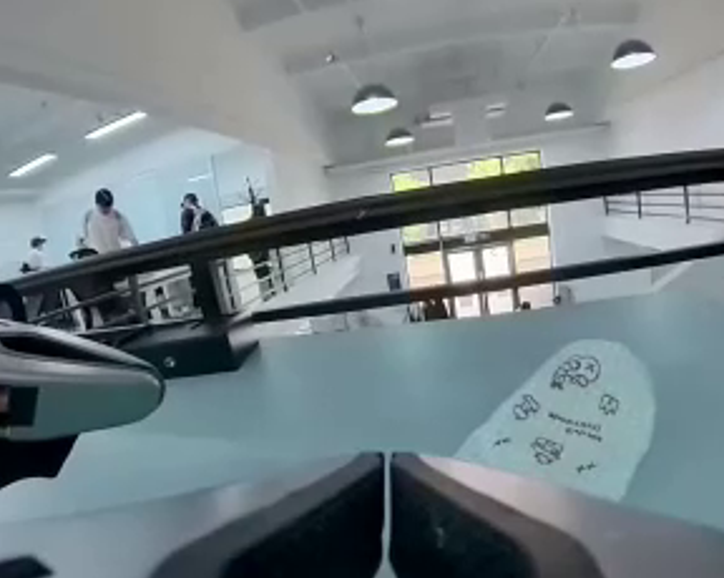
Query: What's the additional depth of point [476, 252] compared with point [66, 430] in feet?
Result: Roughly 21.5 feet.
Query: Point [270, 338] nearer to the lens than point [197, 28]? Yes or no?
Result: Yes
Query: How much distance separates the camera from point [466, 129] in feet?
Result: It's 19.9 feet away.
